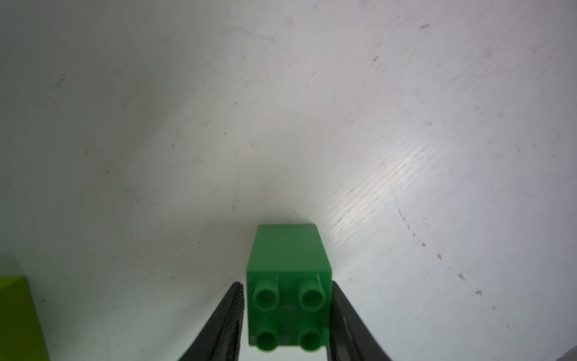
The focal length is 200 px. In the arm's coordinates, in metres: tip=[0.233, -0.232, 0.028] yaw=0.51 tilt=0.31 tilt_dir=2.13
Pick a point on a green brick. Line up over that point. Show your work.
Green brick: pixel (289, 273)
Spot straight below the gripper: (285, 292)
Error right in the picture ~ 0.002 m
Error up in the picture ~ 0.020 m
Picture right, in the arm's axes = (cos(yaw), sin(yaw)) = (cos(0.51), sin(0.51)) = (0.873, 0.488)
Picture up, in the arm's axes = (-sin(yaw), cos(yaw)) = (-0.488, 0.873)
Move = error right * picture right + error up * picture up = 0.002 * (0.873, 0.488) + 0.020 * (-0.488, 0.873) = (-0.008, 0.018) m
Goal = tip + move = (0.233, -0.232) + (-0.008, 0.018) = (0.225, -0.214) m
Length of the move = sqrt((-0.008)**2 + 0.018**2) = 0.01970 m
Lined up before the move (within 0.02 m)? 0.01970 < 0.02, so yes
